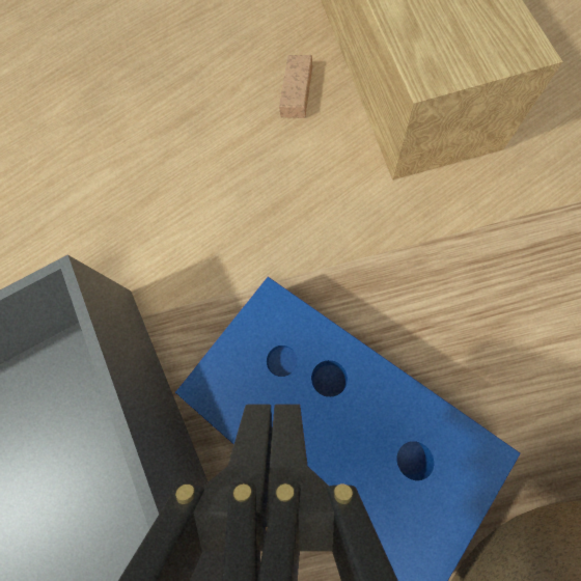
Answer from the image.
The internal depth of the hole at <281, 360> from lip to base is 0.3 inches.
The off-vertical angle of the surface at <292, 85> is 90°.
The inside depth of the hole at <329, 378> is 1.1 inches.
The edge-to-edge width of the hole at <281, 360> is 0.7 inches.
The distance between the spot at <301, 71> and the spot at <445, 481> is 12.7 inches.
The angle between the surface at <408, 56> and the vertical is 90°.
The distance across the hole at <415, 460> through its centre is 0.8 inches.
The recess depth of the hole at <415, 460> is 0.7 inches.
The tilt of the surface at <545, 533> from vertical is 3°.
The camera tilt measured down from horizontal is 71°.
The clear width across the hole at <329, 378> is 0.8 inches.
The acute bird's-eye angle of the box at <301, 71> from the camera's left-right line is 83°.
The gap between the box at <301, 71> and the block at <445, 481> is 6.3 inches.
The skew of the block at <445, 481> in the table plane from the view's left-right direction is 37°.
